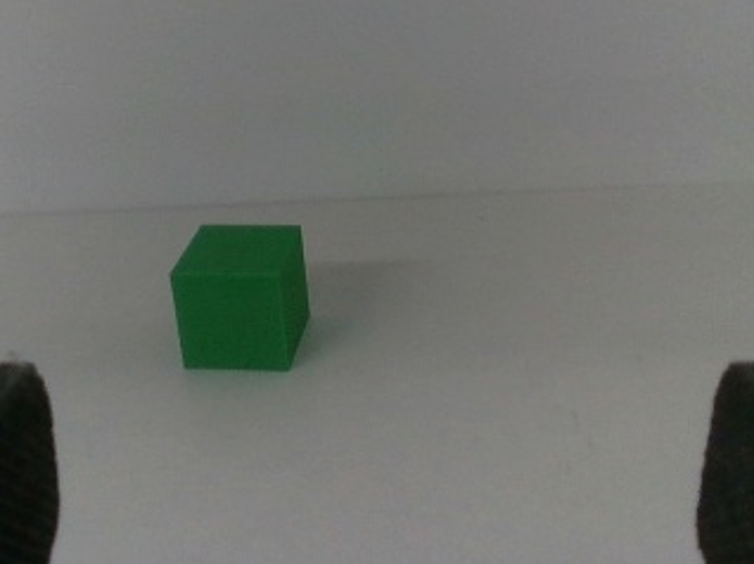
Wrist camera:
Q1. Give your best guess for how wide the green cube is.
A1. 6.4cm.

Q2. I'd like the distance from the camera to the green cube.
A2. 47.9cm.

